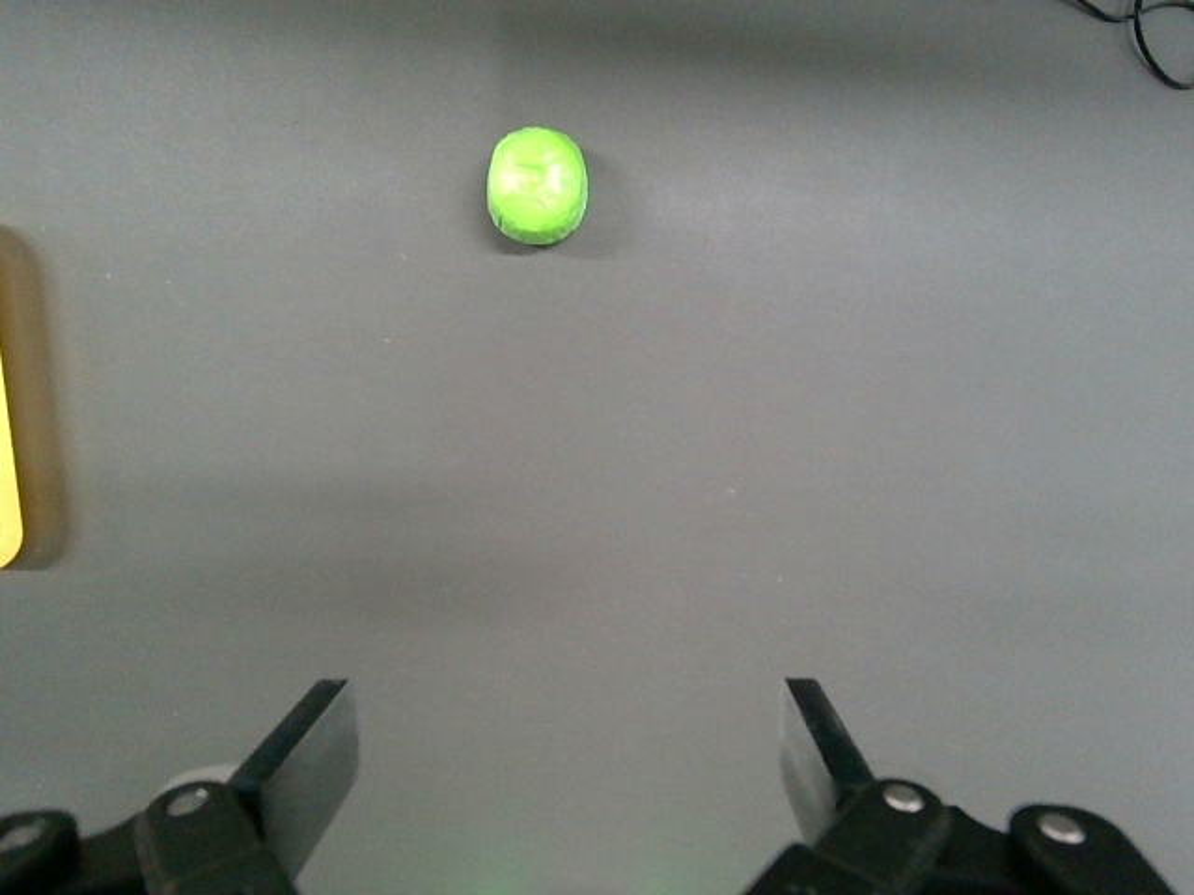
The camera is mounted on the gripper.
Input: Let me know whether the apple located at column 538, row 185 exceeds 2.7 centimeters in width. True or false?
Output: True.
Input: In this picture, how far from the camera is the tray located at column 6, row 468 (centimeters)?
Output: 54.1 centimeters.
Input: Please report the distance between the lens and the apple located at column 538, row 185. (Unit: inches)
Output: 18.1 inches.
